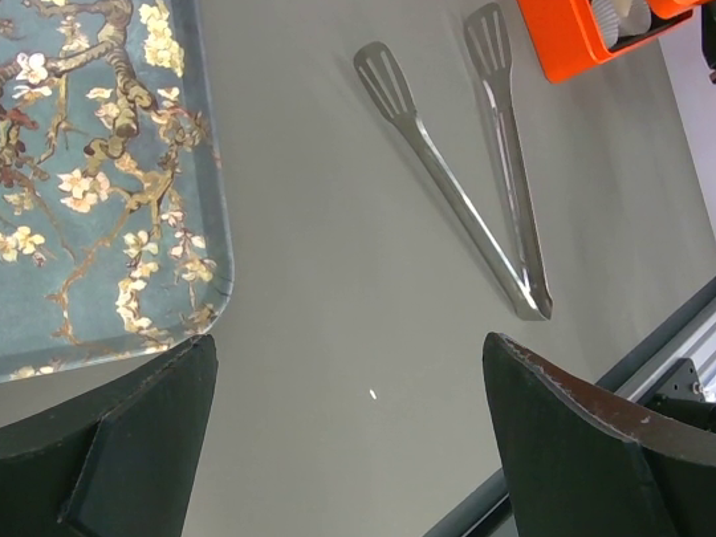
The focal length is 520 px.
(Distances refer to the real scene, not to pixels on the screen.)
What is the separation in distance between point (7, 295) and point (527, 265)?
15.67 inches

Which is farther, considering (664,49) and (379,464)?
(664,49)

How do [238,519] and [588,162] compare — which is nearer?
[238,519]

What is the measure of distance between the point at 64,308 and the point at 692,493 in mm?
287

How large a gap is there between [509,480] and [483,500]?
34.0 cm

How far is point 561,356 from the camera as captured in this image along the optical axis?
49.2cm

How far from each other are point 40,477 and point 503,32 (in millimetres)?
502

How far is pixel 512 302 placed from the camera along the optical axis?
1.513ft

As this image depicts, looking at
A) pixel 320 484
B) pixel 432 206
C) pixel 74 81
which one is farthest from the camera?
pixel 432 206

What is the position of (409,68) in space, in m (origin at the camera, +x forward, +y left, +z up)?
(0.421, -0.041, 0.161)

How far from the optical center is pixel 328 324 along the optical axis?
0.358 metres

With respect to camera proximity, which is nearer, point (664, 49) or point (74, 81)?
point (74, 81)

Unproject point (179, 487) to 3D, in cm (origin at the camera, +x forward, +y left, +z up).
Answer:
(11.7, 4.1, -5.1)

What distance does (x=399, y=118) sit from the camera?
16.14 inches

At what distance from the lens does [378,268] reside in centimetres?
38.6

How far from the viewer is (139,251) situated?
0.961 feet

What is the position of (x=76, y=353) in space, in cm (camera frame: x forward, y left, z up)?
(26.7, 14.9, -4.5)

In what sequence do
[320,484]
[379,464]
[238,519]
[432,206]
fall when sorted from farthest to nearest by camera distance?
1. [432,206]
2. [379,464]
3. [320,484]
4. [238,519]

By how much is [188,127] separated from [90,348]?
142mm

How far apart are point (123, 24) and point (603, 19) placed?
413 mm

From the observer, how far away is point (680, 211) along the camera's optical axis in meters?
0.642

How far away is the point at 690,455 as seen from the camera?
2.54 inches

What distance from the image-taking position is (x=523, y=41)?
0.504m
